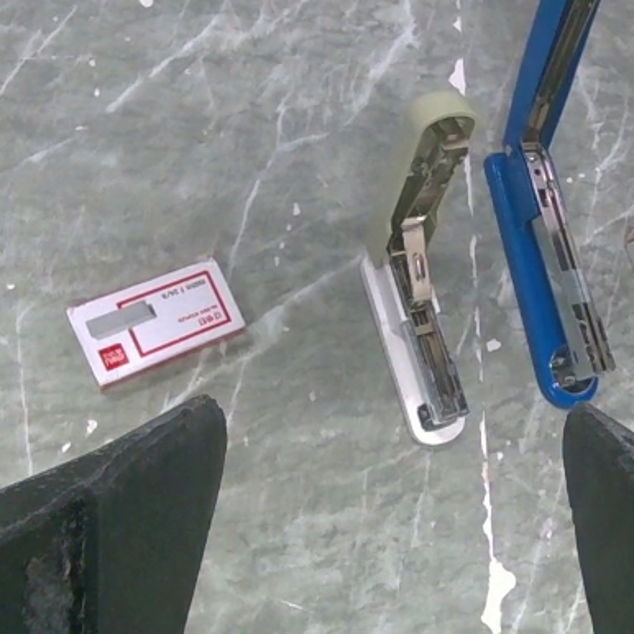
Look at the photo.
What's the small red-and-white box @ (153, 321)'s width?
Around 36 mm across.
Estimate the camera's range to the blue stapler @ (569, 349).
Approximately 388 mm.
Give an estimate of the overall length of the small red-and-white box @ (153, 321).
67 mm.
